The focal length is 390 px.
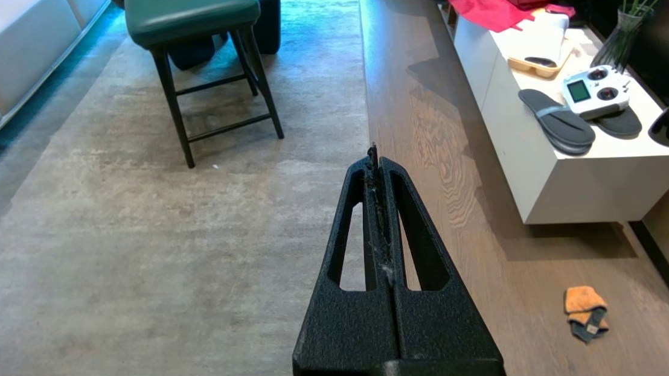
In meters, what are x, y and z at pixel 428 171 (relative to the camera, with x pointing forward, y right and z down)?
(1.564, 0.378, -0.067)

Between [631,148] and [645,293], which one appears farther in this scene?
[645,293]

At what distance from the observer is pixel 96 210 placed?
1514 mm

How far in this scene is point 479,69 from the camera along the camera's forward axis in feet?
5.444

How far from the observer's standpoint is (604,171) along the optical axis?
1.054m

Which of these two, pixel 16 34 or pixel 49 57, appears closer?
pixel 16 34

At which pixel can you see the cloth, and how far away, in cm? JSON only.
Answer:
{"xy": [583, 309], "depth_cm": 112.1}

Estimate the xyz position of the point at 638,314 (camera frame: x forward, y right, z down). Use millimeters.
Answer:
(1132, 911, 380)

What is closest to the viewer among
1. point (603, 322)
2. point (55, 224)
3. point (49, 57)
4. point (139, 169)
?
point (603, 322)

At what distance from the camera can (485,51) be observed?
61.49 inches

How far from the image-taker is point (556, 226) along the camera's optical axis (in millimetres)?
1357

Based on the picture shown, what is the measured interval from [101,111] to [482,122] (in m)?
1.833

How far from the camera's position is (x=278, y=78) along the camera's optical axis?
2.057 meters

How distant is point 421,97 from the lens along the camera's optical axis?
1897 millimetres

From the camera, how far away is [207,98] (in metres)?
1.965

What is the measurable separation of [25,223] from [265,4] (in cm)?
144.1

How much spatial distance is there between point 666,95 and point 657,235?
443 millimetres

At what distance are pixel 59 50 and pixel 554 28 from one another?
231.8cm
